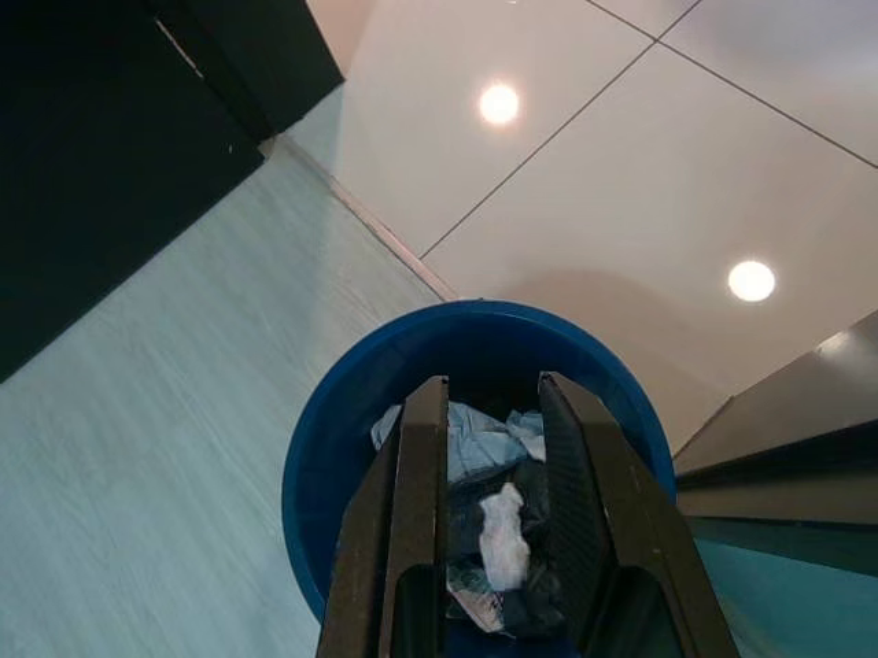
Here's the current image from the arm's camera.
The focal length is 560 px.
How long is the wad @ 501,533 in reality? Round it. My estimate is 7 cm.
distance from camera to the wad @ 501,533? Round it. It's roughly 44 cm from the lens.
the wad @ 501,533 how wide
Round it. Around 3 cm across.
